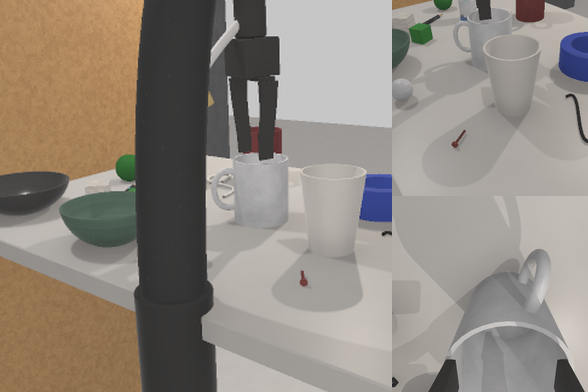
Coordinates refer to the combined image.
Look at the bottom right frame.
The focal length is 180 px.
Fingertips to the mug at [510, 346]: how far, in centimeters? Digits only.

10.0

